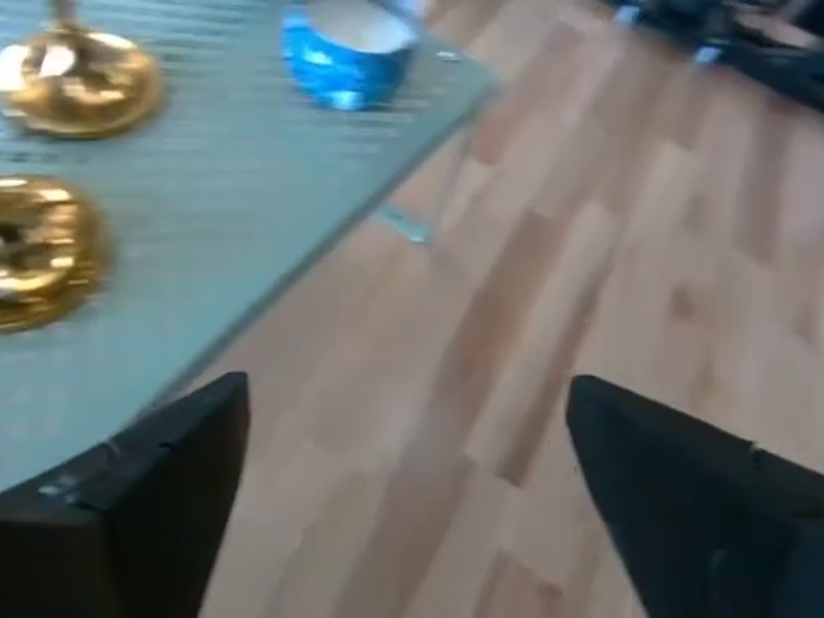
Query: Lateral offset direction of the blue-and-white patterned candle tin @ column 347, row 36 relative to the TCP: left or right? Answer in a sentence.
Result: Relative to the gripper, the blue-and-white patterned candle tin is on the left.
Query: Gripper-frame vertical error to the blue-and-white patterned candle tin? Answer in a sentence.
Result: Seen from the wrist camera, the blue-and-white patterned candle tin sits off the gripper axis vertically, at 3.5 inches up.
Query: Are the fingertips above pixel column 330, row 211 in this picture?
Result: No.
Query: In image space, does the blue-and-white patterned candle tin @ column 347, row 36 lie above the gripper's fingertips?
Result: Yes.
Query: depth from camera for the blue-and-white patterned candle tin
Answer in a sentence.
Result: Measured from the camera, the blue-and-white patterned candle tin is 9.8 inches away.
